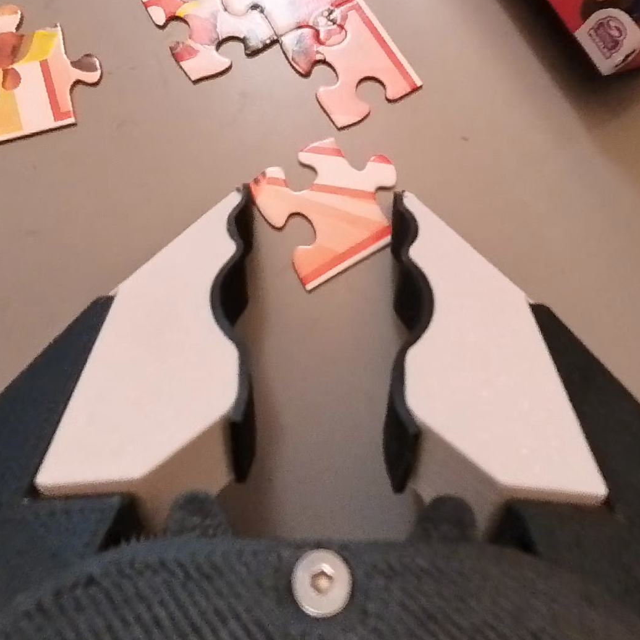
Input: Which one's further back, the spot at (343, 457) or the spot at (197, 428)?
(A) the spot at (343, 457)
(B) the spot at (197, 428)
Output: (A) the spot at (343, 457)
Input: Which one's further back, the spot at (224, 404) or the spot at (110, 58)?
(A) the spot at (224, 404)
(B) the spot at (110, 58)
Output: (B) the spot at (110, 58)
Input: Which one's further back, the spot at (287, 119) or the spot at (438, 401)?
(A) the spot at (287, 119)
(B) the spot at (438, 401)
Output: (A) the spot at (287, 119)
Input: How far does the spot at (93, 209) lie from the point of view of this shot?
(A) 15 cm
(B) 10 cm
Output: (A) 15 cm
Input: how far away is the spot at (343, 457) from the spot at (197, 428)
(A) 28 cm
(B) 15 cm
(C) 8 cm
Output: (C) 8 cm
